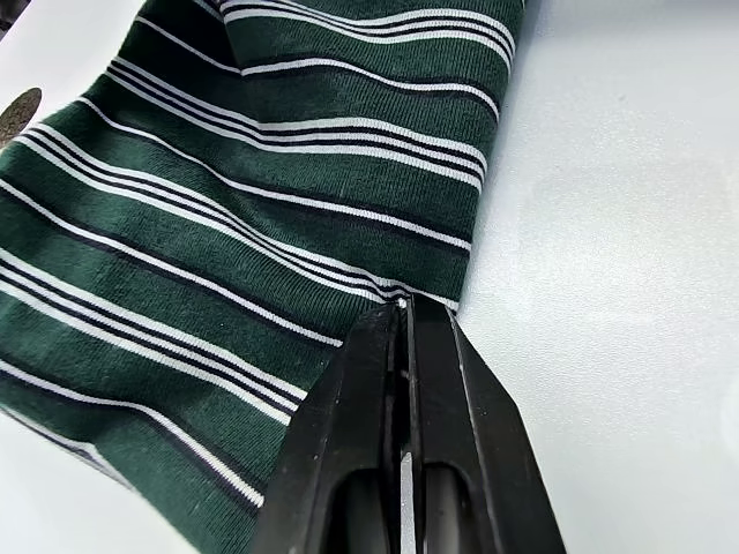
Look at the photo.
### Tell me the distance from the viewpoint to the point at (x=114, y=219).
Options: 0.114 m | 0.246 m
0.114 m

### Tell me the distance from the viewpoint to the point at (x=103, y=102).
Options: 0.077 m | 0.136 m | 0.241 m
0.136 m

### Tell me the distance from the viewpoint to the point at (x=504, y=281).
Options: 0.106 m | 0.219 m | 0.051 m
0.106 m

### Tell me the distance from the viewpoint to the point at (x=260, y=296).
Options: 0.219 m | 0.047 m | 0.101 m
0.101 m

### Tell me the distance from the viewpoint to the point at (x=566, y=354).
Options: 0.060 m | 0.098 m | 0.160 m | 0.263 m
0.098 m

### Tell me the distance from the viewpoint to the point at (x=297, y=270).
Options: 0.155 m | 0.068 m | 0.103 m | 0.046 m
0.103 m

